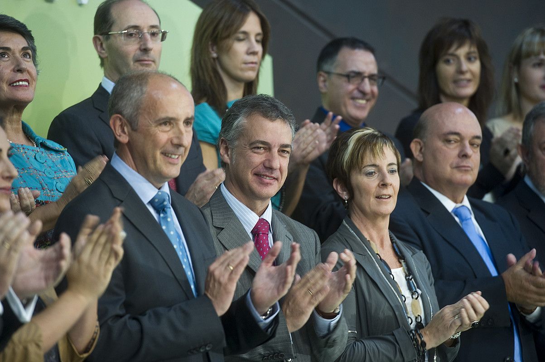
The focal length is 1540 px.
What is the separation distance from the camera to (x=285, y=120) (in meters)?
5.67

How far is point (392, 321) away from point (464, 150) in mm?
1807

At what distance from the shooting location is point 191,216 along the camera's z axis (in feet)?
16.1

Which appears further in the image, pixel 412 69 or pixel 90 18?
pixel 412 69

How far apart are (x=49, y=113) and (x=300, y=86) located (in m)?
4.14

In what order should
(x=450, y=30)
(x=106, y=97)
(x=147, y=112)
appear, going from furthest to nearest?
(x=450, y=30)
(x=106, y=97)
(x=147, y=112)

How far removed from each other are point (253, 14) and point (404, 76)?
15.7 feet

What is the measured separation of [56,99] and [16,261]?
386 centimetres

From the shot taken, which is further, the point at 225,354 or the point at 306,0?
the point at 306,0

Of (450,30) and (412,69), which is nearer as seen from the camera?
(450,30)

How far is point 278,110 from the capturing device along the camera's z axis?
5.64 metres

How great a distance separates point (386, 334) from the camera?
570 centimetres

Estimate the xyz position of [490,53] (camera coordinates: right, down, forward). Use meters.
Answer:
(1.87, -1.10, 13.21)

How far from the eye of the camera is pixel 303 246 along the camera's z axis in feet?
18.4

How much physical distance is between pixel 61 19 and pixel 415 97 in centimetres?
558

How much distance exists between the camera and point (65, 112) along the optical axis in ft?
20.7

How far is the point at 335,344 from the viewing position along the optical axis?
523 cm

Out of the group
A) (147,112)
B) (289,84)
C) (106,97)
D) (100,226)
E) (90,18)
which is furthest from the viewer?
(289,84)

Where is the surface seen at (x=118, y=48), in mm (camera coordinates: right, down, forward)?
(-688, -594, 6887)

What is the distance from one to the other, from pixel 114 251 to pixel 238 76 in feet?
13.2

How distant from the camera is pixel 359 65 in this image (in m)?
8.57

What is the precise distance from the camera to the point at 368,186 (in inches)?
242

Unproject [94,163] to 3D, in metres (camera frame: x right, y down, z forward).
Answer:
(-0.60, -0.06, 5.21)
